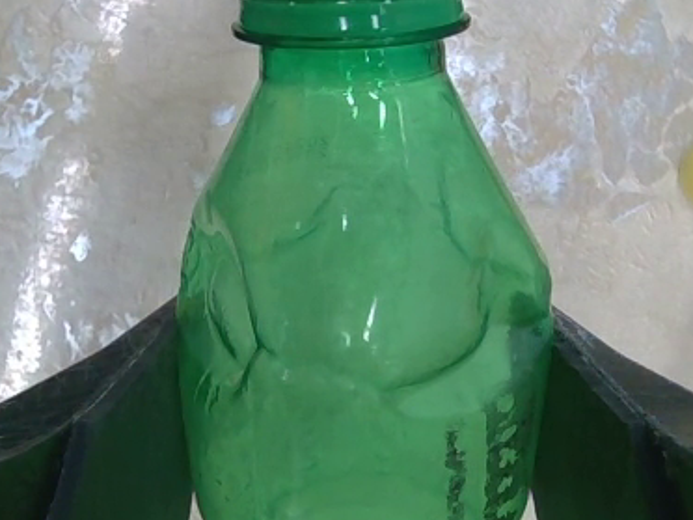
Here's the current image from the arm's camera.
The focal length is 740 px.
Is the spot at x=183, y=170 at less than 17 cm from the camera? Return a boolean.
false
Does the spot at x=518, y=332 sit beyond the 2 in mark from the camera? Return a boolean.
true
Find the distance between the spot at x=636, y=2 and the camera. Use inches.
around 12 in
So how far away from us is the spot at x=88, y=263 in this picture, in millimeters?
around 264 mm
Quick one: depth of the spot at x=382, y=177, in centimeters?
around 9 cm
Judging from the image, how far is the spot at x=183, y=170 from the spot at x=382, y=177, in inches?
around 7 in
